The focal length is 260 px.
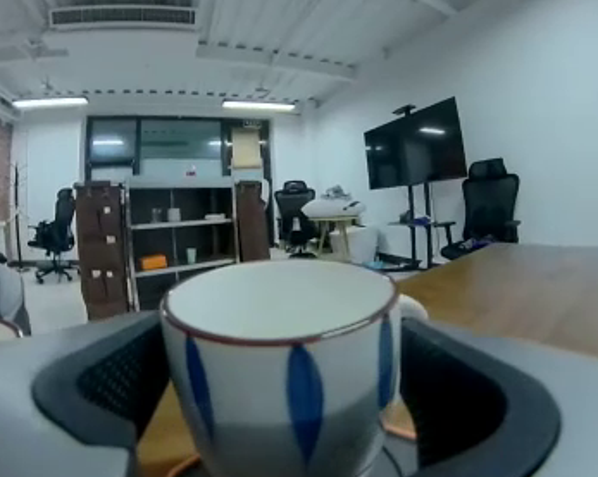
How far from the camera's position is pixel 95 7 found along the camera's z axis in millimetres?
1302

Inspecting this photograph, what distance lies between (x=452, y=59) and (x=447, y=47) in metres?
0.163

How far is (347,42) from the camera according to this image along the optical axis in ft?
8.909

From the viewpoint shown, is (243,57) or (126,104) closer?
(243,57)

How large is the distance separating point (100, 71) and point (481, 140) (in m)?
4.697

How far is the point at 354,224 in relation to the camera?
3819mm

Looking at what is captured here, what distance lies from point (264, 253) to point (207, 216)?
23.64 inches

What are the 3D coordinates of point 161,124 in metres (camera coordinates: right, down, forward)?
(-2.514, -2.005, 4.037)

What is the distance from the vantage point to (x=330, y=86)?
3.954 meters

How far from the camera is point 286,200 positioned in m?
3.116

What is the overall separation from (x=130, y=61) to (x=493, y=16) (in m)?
3.943

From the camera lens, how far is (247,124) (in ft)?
14.711

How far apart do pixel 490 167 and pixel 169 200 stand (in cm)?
267.0

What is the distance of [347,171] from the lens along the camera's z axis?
3.945 meters

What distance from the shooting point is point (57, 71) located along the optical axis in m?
2.191

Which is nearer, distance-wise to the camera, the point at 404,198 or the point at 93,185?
the point at 93,185

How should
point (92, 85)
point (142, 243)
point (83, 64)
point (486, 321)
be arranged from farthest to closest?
point (92, 85)
point (83, 64)
point (142, 243)
point (486, 321)

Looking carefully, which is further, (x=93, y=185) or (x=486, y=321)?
(x=93, y=185)

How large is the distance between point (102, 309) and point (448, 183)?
2.988m

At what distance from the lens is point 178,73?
3092mm

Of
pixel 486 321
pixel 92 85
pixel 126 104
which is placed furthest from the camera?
pixel 126 104

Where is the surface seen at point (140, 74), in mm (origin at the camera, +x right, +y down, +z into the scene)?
(-2352, -2346, 2951)

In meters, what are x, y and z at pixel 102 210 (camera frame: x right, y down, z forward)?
(-1.159, -0.126, 1.301)
